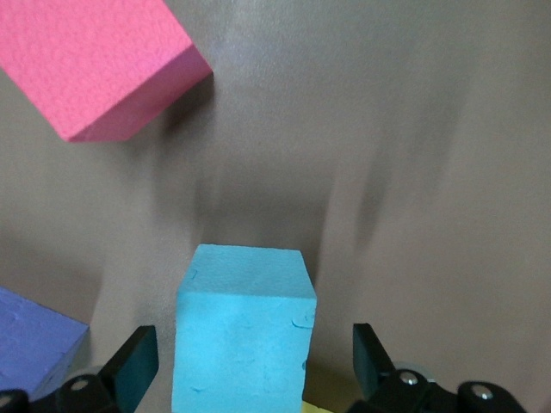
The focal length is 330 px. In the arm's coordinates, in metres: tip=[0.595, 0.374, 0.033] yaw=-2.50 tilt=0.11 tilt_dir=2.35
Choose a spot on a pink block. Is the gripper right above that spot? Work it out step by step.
Pink block: at (100, 64)
Going straight down, the gripper lands at: (255, 329)
Offset right in the picture: about -0.051 m
Offset up in the picture: about 0.118 m
Picture right, in the arm's axes = (cos(yaw), sin(yaw)) = (cos(-2.50), sin(-2.50)) = (-0.801, -0.598)
Picture up, in the arm's axes = (-sin(yaw), cos(yaw)) = (0.598, -0.801)
Move = offset right * picture right + offset up * picture up = -0.051 * (-0.801, -0.598) + 0.118 * (0.598, -0.801) = (0.111, -0.064) m
Target = tip + move = (0.595, 0.374) + (0.111, -0.064) = (0.706, 0.310) m
Length of the move = sqrt(0.111^2 + (-0.064)^2) = 0.128 m
Lined up (within 0.02 m)? 0.128 >= 0.02, so no
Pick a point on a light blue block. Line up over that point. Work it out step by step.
Light blue block: at (245, 305)
Going straight down, the gripper lands at: (255, 329)
Offset right in the picture: about -0.002 m
Offset up in the picture: about 0.024 m
Picture right, in the arm's axes = (cos(yaw), sin(yaw)) = (cos(-2.50), sin(-2.50)) = (-0.801, -0.598)
Picture up, in the arm's axes = (-sin(yaw), cos(yaw)) = (0.598, -0.801)
Move = offset right * picture right + offset up * picture up = -0.002 * (-0.801, -0.598) + 0.024 * (0.598, -0.801) = (0.016, -0.018) m
Target = tip + move = (0.595, 0.374) + (0.016, -0.018) = (0.611, 0.356) m
Length of the move = sqrt(0.016^2 + (-0.018)^2) = 0.024 m
Lined up to begin with (within 0.02 m)? 0.024 >= 0.02, so no
